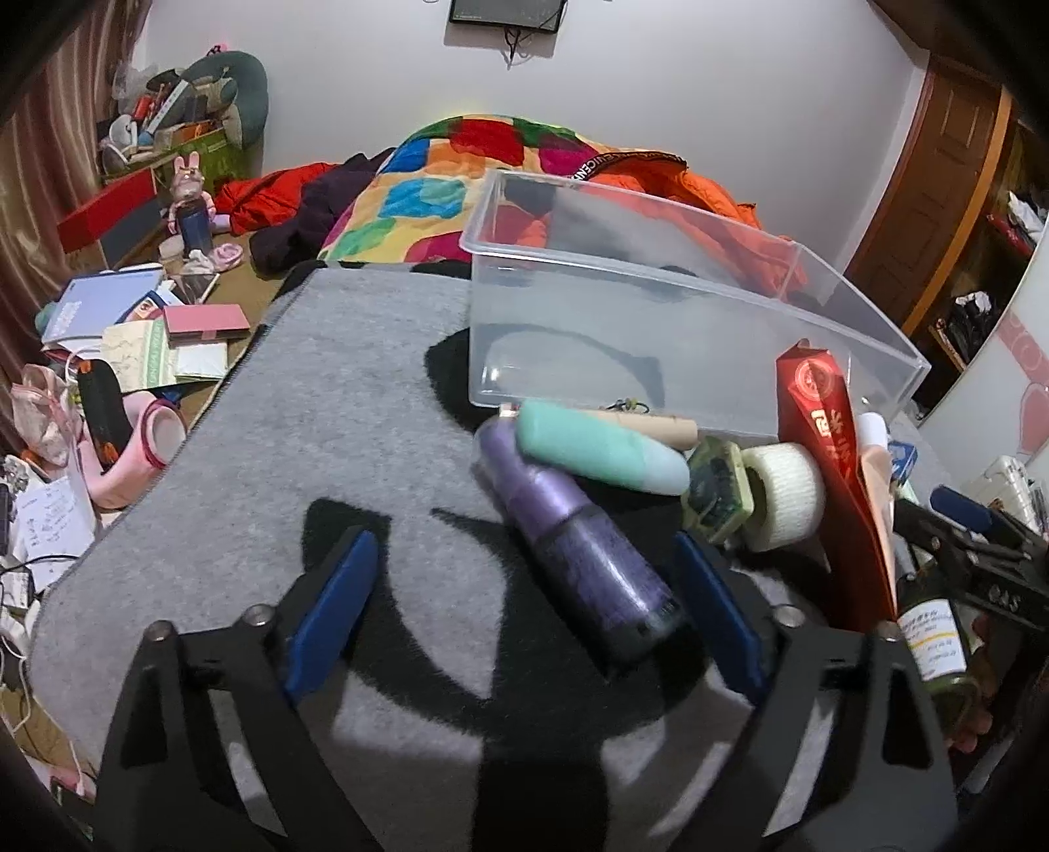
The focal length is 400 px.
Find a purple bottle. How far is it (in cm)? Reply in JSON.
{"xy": [577, 544], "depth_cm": 10.6}
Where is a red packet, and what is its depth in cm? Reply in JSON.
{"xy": [833, 459], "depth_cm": 11.1}
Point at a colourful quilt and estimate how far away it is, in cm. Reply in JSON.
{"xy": [446, 191], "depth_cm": 56.1}
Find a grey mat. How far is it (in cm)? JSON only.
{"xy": [328, 426], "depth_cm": 14.8}
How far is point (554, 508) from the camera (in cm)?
11.4
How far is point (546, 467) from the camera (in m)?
0.12
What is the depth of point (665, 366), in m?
0.15
